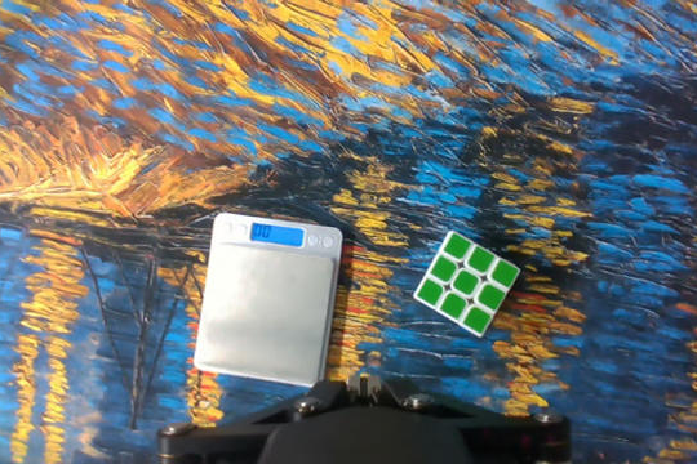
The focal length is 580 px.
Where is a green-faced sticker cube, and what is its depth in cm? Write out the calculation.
Position in the image: (466, 284)
Edge pixels: (431, 264), (501, 303)
Size in pixels = sqrt((501 - 431)^2 + (303 - 264)^2) = 80 px
True size ≈ 5.5 cm
Distance = focal length * true size / size in pixels = 580 * 5.5 / 80 = 39.9 cm
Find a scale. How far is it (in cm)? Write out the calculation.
Position in the image: (274, 257)
Edge pixels: (257, 377), (280, 220)
Size in pixels = sqrt((280 - 257)^2 + (377 - 220)^2) = 159 px
True size ≈ 12.5 cm
Distance = focal length * true size / size in pixels = 580 * 12.5 / 159 = 45.6 cm
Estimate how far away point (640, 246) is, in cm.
44.4
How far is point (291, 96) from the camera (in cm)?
47.6
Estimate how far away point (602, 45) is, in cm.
45.2
